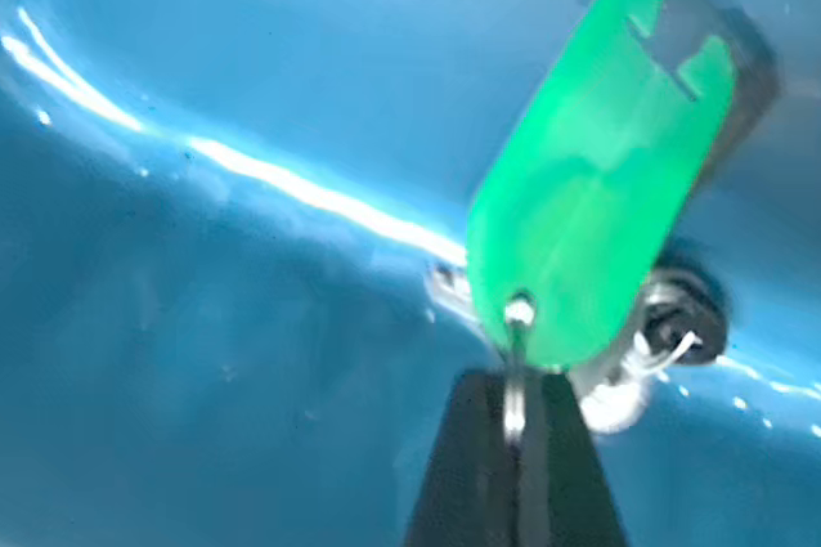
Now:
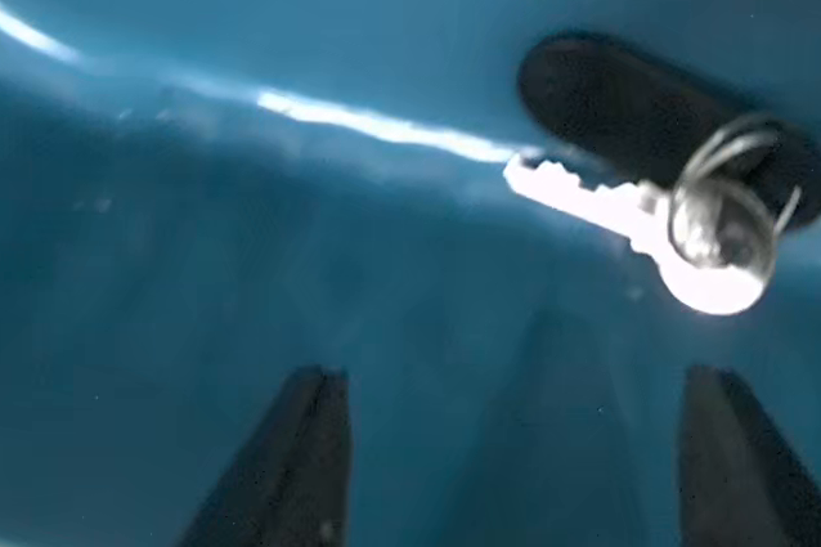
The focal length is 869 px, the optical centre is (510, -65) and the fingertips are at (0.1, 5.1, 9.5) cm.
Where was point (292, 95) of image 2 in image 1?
[299, 178]
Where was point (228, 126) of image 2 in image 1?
[238, 194]
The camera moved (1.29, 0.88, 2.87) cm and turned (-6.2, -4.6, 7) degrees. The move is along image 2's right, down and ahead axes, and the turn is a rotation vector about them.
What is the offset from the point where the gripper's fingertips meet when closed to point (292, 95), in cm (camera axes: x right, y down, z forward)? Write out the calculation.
Same point in image 1: (299, 178)
Lens distortion: small
Corrected for the turn = (299, 178) rotated by (6.2, 4.6, -7) degrees = (400, 95)
Disparity in x = 400 − 292 = 108 px
Pixels from centre = 400 − 510 = -110 px
Depth = (focal length × move right − pixels from centre × move ahead) ÷ disparity = (869 × 1.29 − (-110) × 2.87) ÷ 108 = (1121.01 − (-315.7)) ÷ 108 = 1436.71 ÷ 108 = 13.3 cm
Right of the camera ≈ -3.3 cm
Down from the camera ≈ 2.3 cm
Offset = (right, down, depth) − fingertips = (-3.3, 2.3, 13.3) − (0.1, 5.1, 9.5) = (-3.4, -2.8, 3.8) cm
Is that point where the fingertips would close? no
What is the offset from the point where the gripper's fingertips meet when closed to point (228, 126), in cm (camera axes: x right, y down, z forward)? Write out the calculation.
Same point in image 1: (238, 194)
Lens distortion: small
Corrected for the turn = (238, 194) rotated by (6.2, 4.6, -7) degrees = (345, 116)
Disparity in x = 345 − 228 = 117 px
Pixels from centre = 345 − 510 = -165 px
Depth = (focal length × move right − pixels from centre × move ahead) ÷ disparity = (869 × 1.29 − (-165) × 2.87) ÷ 117 = (1121.01 − (-473.55)) ÷ 117 = 1594.56 ÷ 117 = 13.6 cm
Right of the camera ≈ -4.4 cm
Down from the camera ≈ 2.8 cm
Offset = (right, down, depth) − fingertips = (-4.4, 2.8, 13.6) − (0.1, 5.1, 9.5) = (-4.5, -2.3, 4.1) cm
Is that point where the fingertips would close? no
